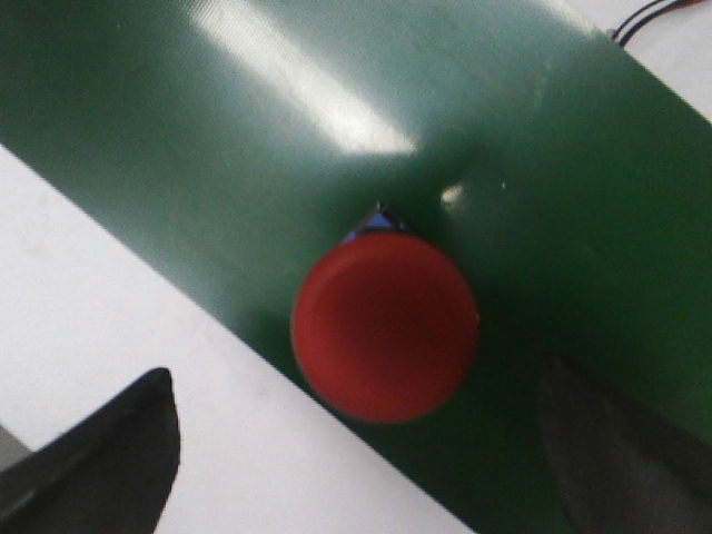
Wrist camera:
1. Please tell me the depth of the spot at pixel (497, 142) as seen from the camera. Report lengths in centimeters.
17.6 centimeters
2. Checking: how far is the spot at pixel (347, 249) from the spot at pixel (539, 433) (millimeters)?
116 millimeters
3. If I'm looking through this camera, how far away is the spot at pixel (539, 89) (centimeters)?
17.3 centimeters
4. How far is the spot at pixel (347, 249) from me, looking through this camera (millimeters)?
113 millimeters
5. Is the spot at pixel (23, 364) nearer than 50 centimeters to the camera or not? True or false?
true
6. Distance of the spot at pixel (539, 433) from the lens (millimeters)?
187 millimeters
